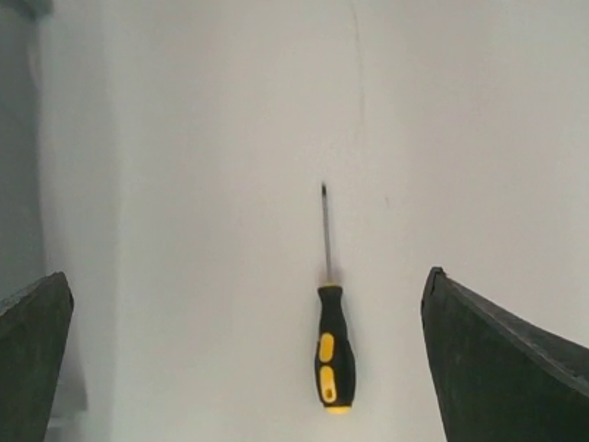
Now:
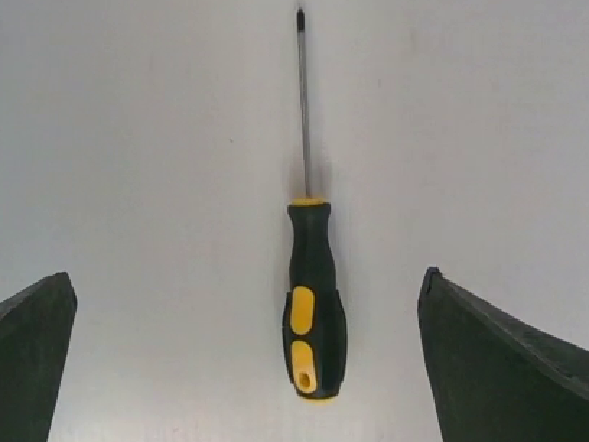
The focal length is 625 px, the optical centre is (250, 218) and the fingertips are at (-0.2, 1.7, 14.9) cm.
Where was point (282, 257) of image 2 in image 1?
[313, 321]
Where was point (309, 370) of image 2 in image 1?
[331, 386]
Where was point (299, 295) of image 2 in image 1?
[324, 338]
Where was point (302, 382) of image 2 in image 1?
[326, 395]
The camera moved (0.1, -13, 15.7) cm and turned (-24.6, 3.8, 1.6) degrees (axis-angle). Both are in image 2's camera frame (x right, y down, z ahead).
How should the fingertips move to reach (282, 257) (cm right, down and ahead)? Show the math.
In image 1: (313, 321)
Lens distortion: small
Corrected for the turn = (313, 321) rotated by (24.6, -3.8, -1.6) degrees = (271, 47)
Parallax in y = 47 − 257 = -210 px
Pixels from centre = 47 − 218 = -171 px
Depth = (focal length × move down − pixels from centre × move ahead) / parallax = (625 × (-13) − (-171) × 15.7) / (-210) = (-8125 − (-2684.7)) / (-210) = -5440.3 / (-210) = 25.9 cm
Right of the camera = (x − centre x) × depth / focal length = (282 − 250) × 25.9 / 625 = 1.3 cm
Down from the camera = (y − centre y) × depth / focal length = (257 − 218) × 25.9 / 625 = 1.6 cm
From the fingertips = (right, down, depth) − fingertips = (1.3, 1.6, 25.9) − (-0.2, 1.7, 14.9) = (1.5, -0.1, 11.0) cm
Would the fingertips close on that exact spot? no
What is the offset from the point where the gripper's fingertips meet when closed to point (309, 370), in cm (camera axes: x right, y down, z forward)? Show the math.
In image 1: (331, 386)
Lens distortion: small
Corrected for the turn = (331, 386) rotated by (24.6, -3.8, -1.6) degrees = (288, 111)
Parallax in y = 111 − 370 = -259 px
Pixels from centre = 111 − 218 = -107 px
Depth = (focal length × move down − pixels from centre × move ahead) / parallax = (625 × (-13) − (-107) × 15.7) / (-259) = (-8125 − (-1679.9)) / (-259) = -6445.1 / (-259) = 24.9 cm
Right of the camera = (x − centre x) × depth / focal length = (309 − 250) × 24.9 / 625 = 2.4 cm
Down from the camera = (y − centre y) × depth / focal length = (370 − 218) × 24.9 / 625 = 6.1 cm
From the fingertips = (right, down, depth) − fingertips = (2.4, 6.1, 24.9) − (-0.2, 1.7, 14.9) = (2.6, 4.4, 10.0) cm
Would the fingertips close on that exact spot? no
